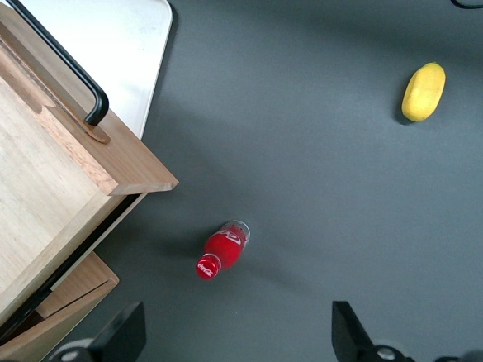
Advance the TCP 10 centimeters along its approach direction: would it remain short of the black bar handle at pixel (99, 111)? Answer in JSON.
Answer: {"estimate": true}
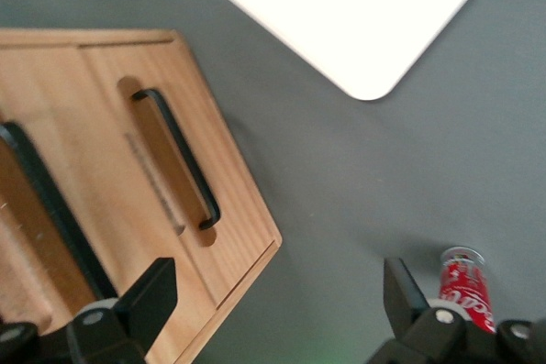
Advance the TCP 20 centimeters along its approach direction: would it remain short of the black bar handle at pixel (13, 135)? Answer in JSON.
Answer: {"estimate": false}
